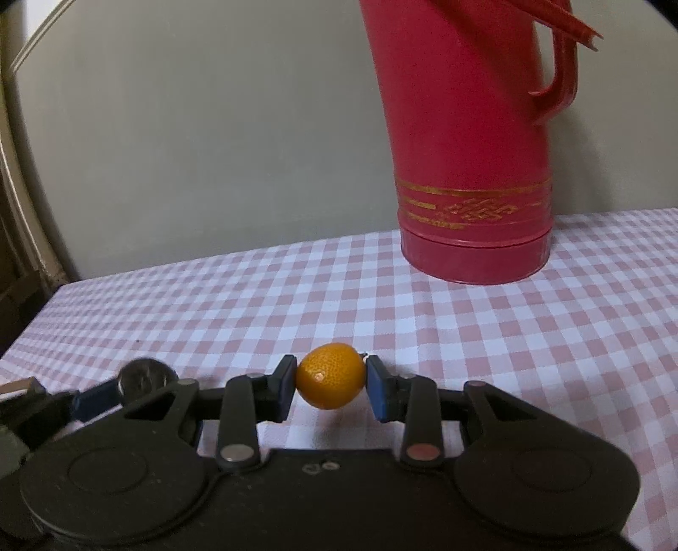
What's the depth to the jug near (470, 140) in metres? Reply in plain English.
Close to 0.179 m.
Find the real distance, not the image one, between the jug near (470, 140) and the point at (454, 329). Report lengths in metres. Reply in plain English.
My estimate is 0.127 m.
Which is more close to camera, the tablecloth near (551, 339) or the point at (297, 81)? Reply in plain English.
Closer: the tablecloth near (551, 339)
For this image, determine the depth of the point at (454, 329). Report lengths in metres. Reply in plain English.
Around 0.198 m.
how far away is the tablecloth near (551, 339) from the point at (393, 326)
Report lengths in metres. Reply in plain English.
I'd say 0.111 m.
